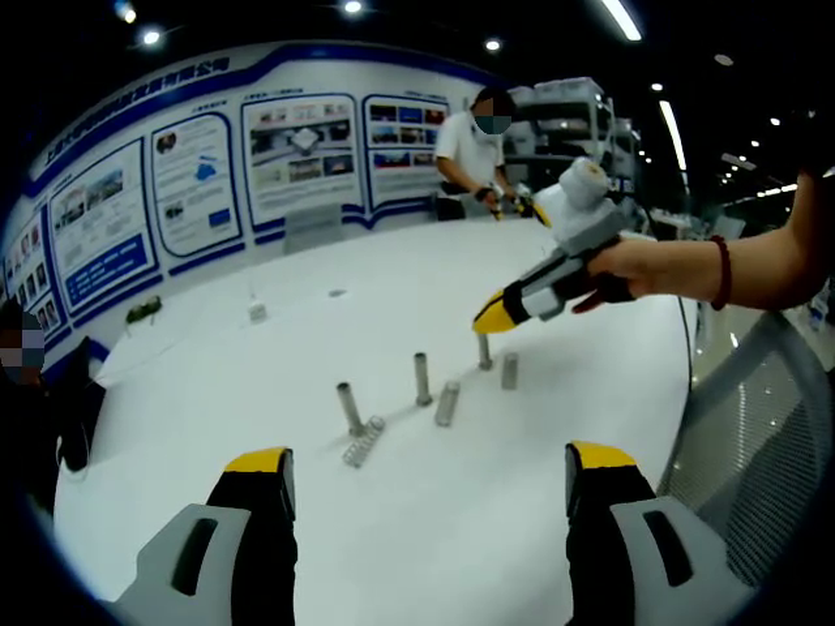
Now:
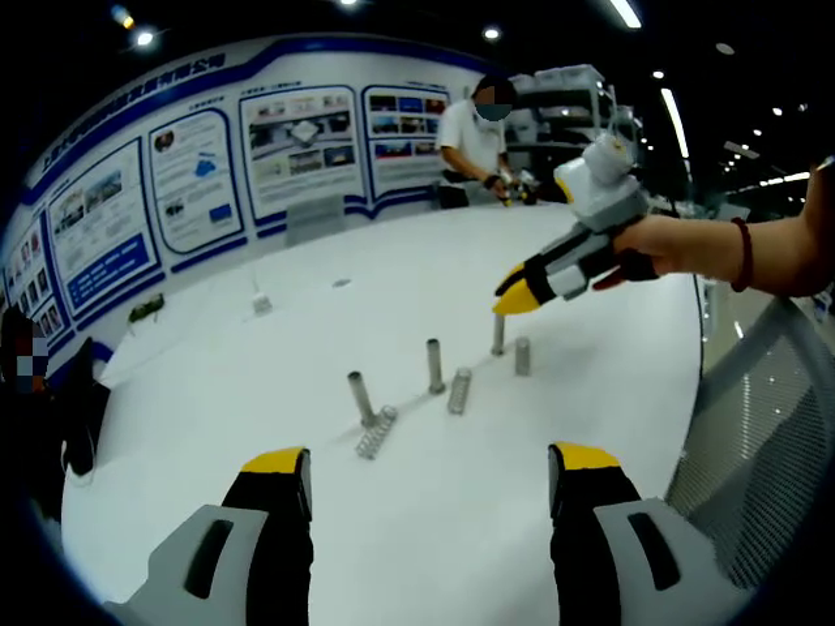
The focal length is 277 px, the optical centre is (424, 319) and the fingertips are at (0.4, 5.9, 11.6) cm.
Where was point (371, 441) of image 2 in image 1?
[358, 449]
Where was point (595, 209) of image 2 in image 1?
[571, 233]
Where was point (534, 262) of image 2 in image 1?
[513, 288]
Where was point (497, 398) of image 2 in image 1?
[484, 410]
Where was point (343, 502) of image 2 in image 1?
[330, 508]
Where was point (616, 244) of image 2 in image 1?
[590, 268]
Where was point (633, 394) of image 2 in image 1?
[618, 408]
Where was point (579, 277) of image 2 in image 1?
[552, 299]
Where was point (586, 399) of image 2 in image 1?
[572, 412]
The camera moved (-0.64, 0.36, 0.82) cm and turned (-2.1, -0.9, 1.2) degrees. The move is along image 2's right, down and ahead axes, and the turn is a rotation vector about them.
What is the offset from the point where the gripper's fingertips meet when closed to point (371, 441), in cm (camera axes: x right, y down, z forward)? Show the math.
Match in image 1: (358, 449)
Lens distortion: small
Corrected for the turn = (358, 449) rotated by (2.1, 0.9, -1.2) degrees = (366, 438)
Parallax in x = 366 − 371 = -5 px, too small to triangulate
Depth ≈ 21.7 cm
Right of the camera ≈ -4.5 cm
Down from the camera ≈ 10.3 cm
Offset = (right, down, depth) − fingertips = (-4.5, 10.3, 21.7) − (0.4, 5.9, 11.6) = (-4.9, 4.4, 10.1) cm
Is that point where the fingertips would close? no
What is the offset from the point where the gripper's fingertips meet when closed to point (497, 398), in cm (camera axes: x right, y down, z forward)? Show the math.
Match in image 1: (484, 410)
Lens distortion: small
Corrected for the turn = (484, 410) rotated by (2.1, 0.9, -1.2) degrees = (490, 398)
Parallax in x = 490 − 497 = -7 px, too small to triangulate
Depth ≈ 25.1 cm
Right of the camera ≈ 7.0 cm
Down from the camera ≈ 7.5 cm
Offset = (right, down, depth) − fingertips = (7.0, 7.5, 25.1) − (0.4, 5.9, 11.6) = (6.6, 1.6, 13.5) cm
Is that point where the fingertips would close? no
